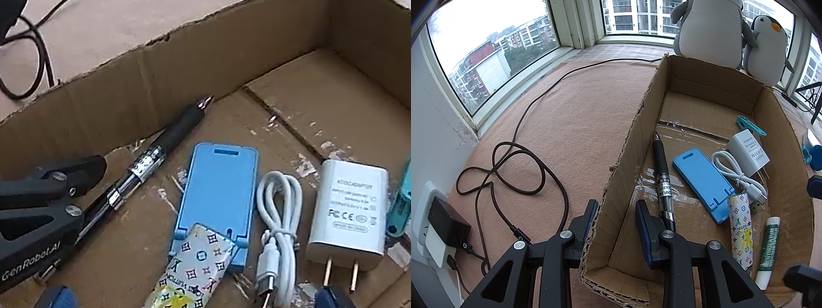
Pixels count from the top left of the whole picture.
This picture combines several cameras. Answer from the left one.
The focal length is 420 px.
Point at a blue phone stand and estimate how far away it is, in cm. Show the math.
Pixel: (216, 192)
Opposite edges: (182, 197), (252, 212)
Apparent size = √((252 − 182)² + (212 − 197)²) = 72 px
Actual size ≈ 3.7 cm
Distance = focal length × actual size / apparent size = 420 × 3.7 / 72 = 21.6 cm
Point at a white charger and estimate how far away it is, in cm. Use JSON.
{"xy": [348, 216], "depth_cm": 18.3}
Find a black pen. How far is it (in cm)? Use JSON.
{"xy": [151, 165], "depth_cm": 22.7}
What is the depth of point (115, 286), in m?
0.198
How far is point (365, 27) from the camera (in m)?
0.252
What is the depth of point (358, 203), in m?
0.186
